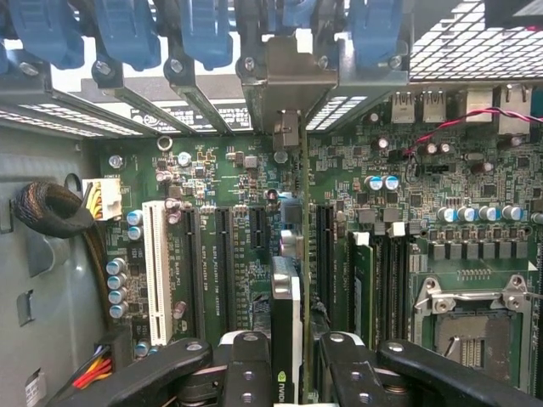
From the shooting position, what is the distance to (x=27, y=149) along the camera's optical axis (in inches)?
5.98

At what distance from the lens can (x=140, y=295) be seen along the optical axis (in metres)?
0.21

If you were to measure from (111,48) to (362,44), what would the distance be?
0.06m

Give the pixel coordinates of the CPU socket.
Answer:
(474, 315)

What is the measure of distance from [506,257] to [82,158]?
264mm

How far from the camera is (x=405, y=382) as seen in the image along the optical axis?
91mm

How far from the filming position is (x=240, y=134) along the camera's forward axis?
7.93 inches

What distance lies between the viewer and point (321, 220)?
203mm

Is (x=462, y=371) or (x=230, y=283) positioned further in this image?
(x=230, y=283)

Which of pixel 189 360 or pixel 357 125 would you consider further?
pixel 357 125

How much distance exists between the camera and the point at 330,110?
0.436 ft

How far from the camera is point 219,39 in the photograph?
8.3cm

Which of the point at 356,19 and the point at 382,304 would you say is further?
the point at 382,304

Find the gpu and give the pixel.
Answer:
(286, 297)

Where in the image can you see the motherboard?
(212, 170)

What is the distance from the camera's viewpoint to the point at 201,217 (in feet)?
0.68

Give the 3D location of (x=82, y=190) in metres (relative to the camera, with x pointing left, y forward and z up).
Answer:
(0.103, 0.181, 0.007)

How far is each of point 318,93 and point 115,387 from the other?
0.10 m

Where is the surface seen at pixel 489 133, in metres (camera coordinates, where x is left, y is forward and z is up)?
(-0.120, 0.183, 0.038)

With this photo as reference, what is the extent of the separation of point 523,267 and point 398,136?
0.12 meters
